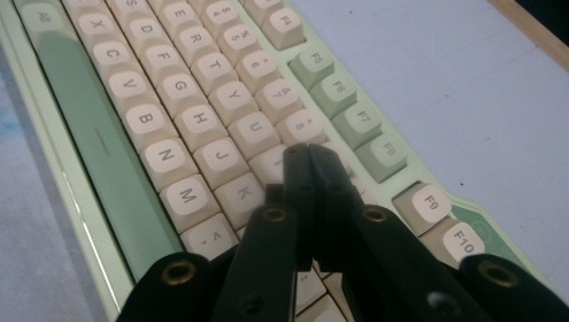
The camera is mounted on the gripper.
Q1. How far off is point (560, 117) from whoever took this picture? Round it. Tell me briefly.
A1. Close to 24 cm.

Q2. I need the actual distance from the keyboard located at (181, 114) to point (271, 163), not the on-screen one. Round it. Tell me briefly.
A2. Estimated: 4 cm.

Q3. What's the range from the camera to the keyboard located at (181, 114)? Round it. Tell me briefly.
A3. Maybe 12 cm.

Q4. Could you estimate how far point (271, 163) is from the camera? Round it. Tell me briefly.
A4. Approximately 12 cm.

